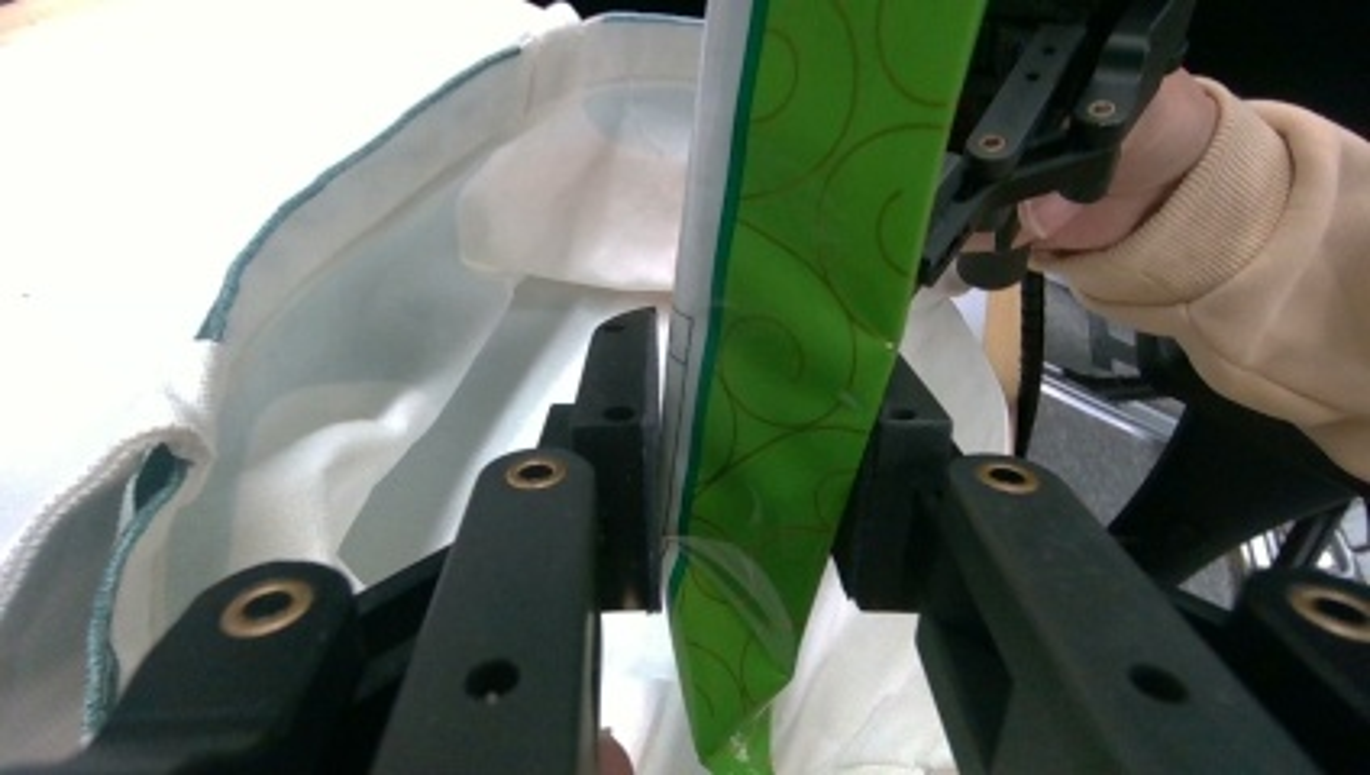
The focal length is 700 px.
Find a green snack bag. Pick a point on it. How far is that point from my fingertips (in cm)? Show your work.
Where the fingertips would meet: at (715, 357), depth ≈ 10.8 cm
Green snack bag: at (828, 82), depth ≈ 6.7 cm
Ahead = object depth − fingertip depth = 6.7 − 10.8 = -4.1 cm
Right of the fingertips ≈ 0.9 cm
Down from the fingertips ≈ -2.5 cm
Total distance = √(ahead² + right² + down²) = √((-4.1)² + 0.9² + (-2.5)²) = 4.9 cm
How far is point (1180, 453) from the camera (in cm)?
42.3
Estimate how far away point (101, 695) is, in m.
0.090
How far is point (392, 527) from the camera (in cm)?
23.8
